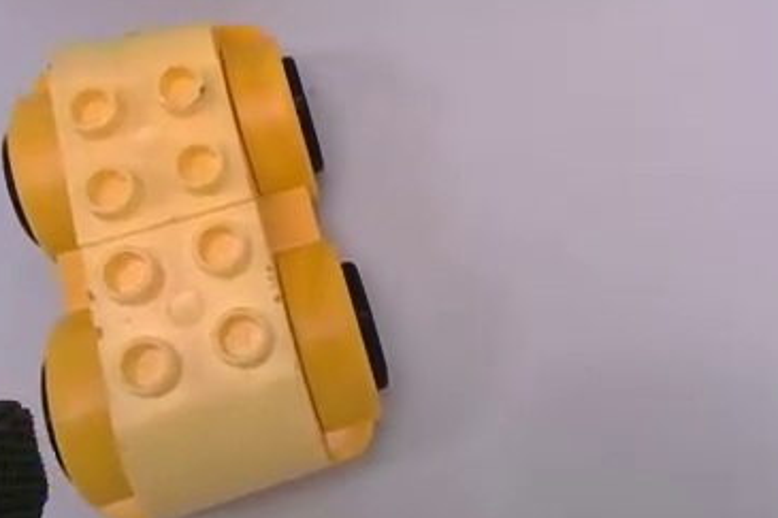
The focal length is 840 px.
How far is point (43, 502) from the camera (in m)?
0.097
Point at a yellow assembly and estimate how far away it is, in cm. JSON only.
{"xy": [214, 371], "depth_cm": 14.1}
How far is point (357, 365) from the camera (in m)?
0.150
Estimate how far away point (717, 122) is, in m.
0.207
